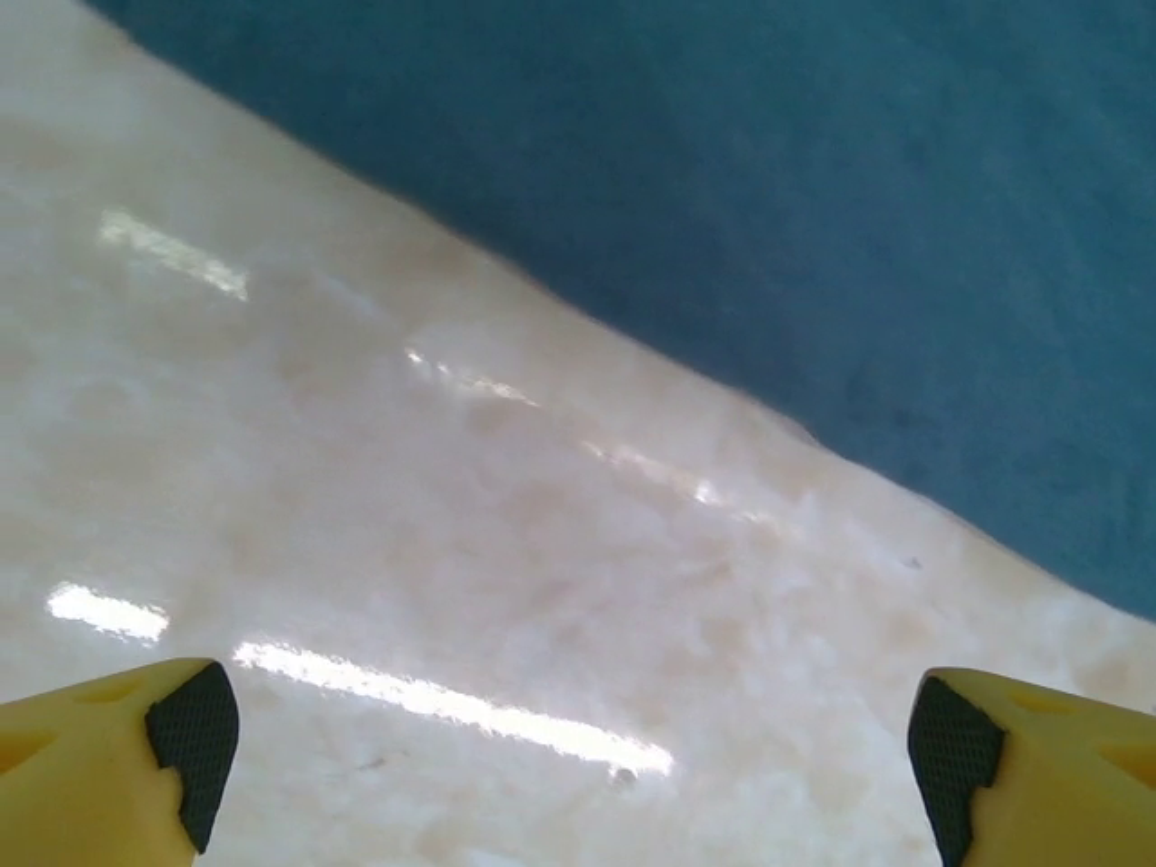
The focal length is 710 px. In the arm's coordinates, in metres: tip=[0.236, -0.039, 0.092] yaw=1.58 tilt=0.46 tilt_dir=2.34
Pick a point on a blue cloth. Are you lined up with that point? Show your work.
Blue cloth: pixel (873, 212)
Where the gripper would land: (456, 539)
Gap right in the picture ≈ 0.110 m
Gap up in the picture ≈ 0.080 m
Picture right, in the arm's axes = (cos(yaw), sin(yaw)) = (cos(1.58), sin(1.58)) = (-0.009, 1.000)
Picture up, in the arm's axes = (-sin(yaw), cos(yaw)) = (-1.000, -0.009)
Move = gap right × picture right + gap up × picture up = 0.110 × (-0.009, 1.000) + 0.080 × (-1.000, -0.009) = (-0.081, 0.109) m
Goal = tip + move = (0.236, -0.039) + (-0.081, 0.109) = (0.155, 0.070) m
Distance to move = √((-0.081)² + 0.109²) = 0.136 m
Lined up (within 0.02 m)? 0.136 ≥ 0.02, so no
